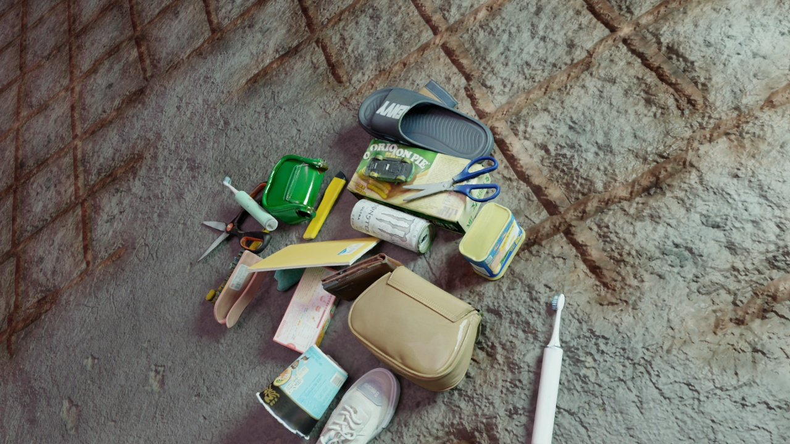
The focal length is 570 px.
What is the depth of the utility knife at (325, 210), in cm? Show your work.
Edge pixels: (343, 173), (305, 240)
Actual size across the line of sight ≈ 15.0 cm
Size in the image = sqrt((343 - 305)^2 + (240 - 173)^2) = 77 px
Depth = focal length * actual size / size in the image = 570 * 15.0 / 77 = 111.0 cm
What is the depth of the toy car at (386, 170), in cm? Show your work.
Edge pixels: (366, 165), (414, 173)
Actual size across the line of sight ≈ 8.3 cm
Size in the image = sqrt((414 - 366)^2 + (173 - 165)^2) = 49 px
Depth = focal length * actual size / size in the image = 570 * 8.3 / 49 = 96.6 cm
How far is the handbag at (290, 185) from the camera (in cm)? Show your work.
Edge pixels: (302, 156), (283, 222)
Actual size across the line of sight ≈ 13.6 cm
Size in the image = sqrt((302 - 283)^2 + (222 - 156)^2) = 69 px
Depth = focal length * actual size / size in the image = 570 * 13.6 / 69 = 112.3 cm
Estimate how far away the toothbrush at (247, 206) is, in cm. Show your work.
Edge pixels: (223, 181), (276, 229)
Actual size across the line of sight ≈ 14.7 cm
Size in the image = sqrt((276 - 223)^2 + (229 - 181)^2) = 72 px
Depth = focal length * actual size / size in the image = 570 * 14.7 / 72 = 116.4 cm
